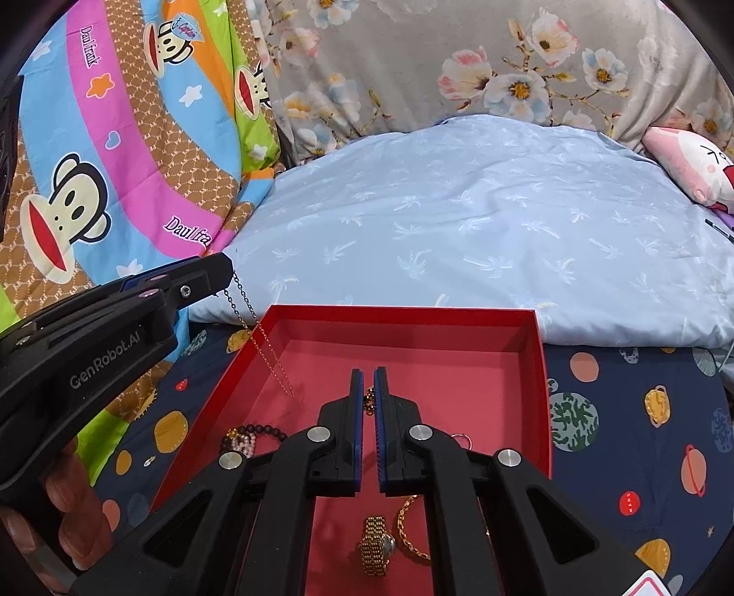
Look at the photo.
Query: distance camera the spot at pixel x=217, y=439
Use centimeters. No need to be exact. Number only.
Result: 20
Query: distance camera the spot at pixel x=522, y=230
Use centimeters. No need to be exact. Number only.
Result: 30
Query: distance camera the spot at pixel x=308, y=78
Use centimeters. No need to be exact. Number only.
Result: 71
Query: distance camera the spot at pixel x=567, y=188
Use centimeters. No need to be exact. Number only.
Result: 38
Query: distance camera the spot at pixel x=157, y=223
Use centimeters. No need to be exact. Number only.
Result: 40
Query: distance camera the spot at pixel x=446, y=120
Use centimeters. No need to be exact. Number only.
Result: 76
